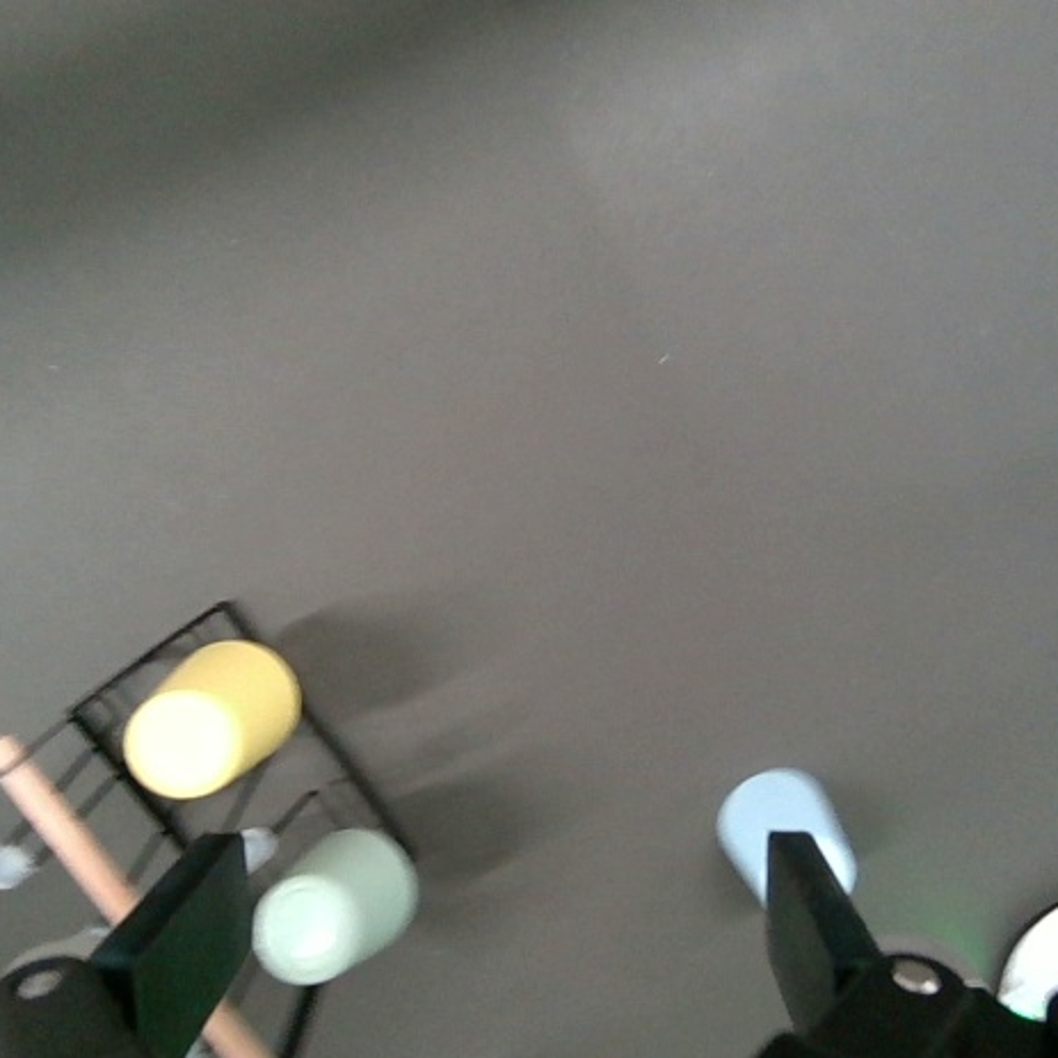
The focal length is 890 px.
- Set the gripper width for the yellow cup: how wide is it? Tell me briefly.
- Best guess: 67 mm.
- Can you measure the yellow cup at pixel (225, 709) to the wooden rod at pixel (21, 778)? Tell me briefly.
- 97 mm
